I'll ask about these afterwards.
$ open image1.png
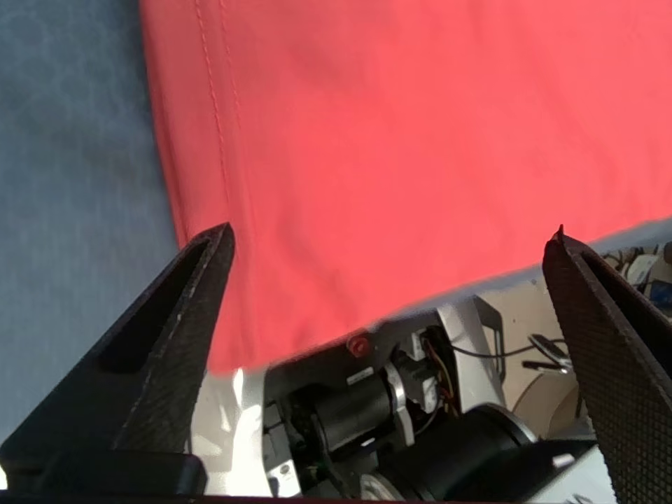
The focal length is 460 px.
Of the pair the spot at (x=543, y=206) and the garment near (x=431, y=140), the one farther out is the spot at (x=543, y=206).
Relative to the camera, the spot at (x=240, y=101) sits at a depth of 14.8cm.
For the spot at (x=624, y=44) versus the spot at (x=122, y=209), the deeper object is the spot at (x=624, y=44).
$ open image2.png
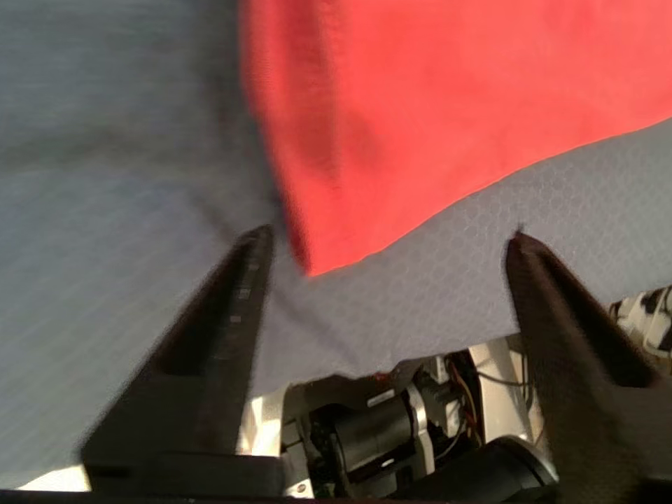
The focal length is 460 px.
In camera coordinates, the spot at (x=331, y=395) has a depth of 59.6cm.
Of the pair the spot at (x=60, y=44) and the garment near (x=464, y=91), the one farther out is the garment near (x=464, y=91).
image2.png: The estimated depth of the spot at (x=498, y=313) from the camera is 23.1cm.
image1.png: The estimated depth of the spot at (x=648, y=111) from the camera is 26.3cm.
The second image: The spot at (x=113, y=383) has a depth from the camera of 15.3cm.
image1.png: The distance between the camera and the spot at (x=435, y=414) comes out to 75.5cm.
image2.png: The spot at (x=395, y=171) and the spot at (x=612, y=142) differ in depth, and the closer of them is the spot at (x=395, y=171).
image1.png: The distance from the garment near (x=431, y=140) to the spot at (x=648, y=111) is 16.6cm.
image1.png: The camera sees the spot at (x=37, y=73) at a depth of 12.0cm.
